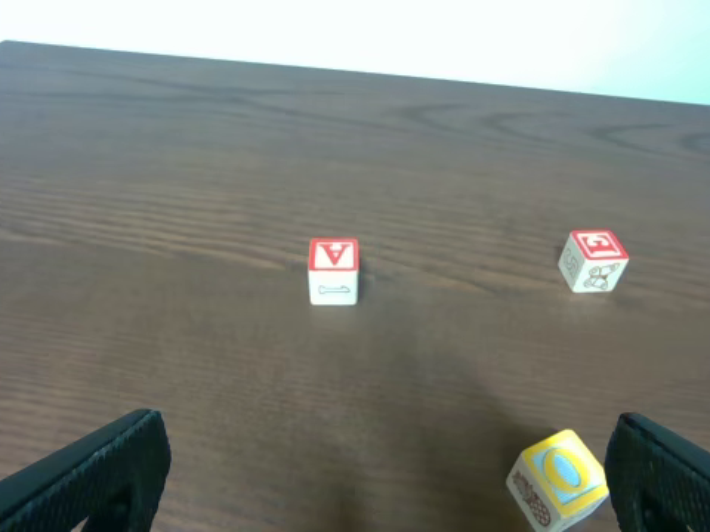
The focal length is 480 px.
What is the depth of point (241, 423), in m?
0.245
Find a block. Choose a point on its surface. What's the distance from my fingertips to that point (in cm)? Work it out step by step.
Where the fingertips would meet: pixel (379, 437), depth ~ 9.5 cm
Block: pixel (555, 481), depth ~ 20.2 cm
Ahead = object depth - fingertip depth = 20.2 - 9.5 = 10.7 cm
Right of the fingertips ~ 7.3 cm
Down from the fingertips ~ 5.7 cm
Distance = sqrt(ahead**2 + right**2 + down**2) = sqrt(10.7**2 + 7.3**2 + 5.7**2) = 14.2 cm
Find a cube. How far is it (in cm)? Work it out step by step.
Pixel: (332, 253)
Opposite edges: (334, 238), (334, 305)
Size in the image = 305 - 238 = 67 px
Physical size ~ 4.2 cm
Depth = focal length * physical size / size in the image = 480 * 4.2 / 67 = 30.1 cm
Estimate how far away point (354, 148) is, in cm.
45.0
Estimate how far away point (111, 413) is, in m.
0.245
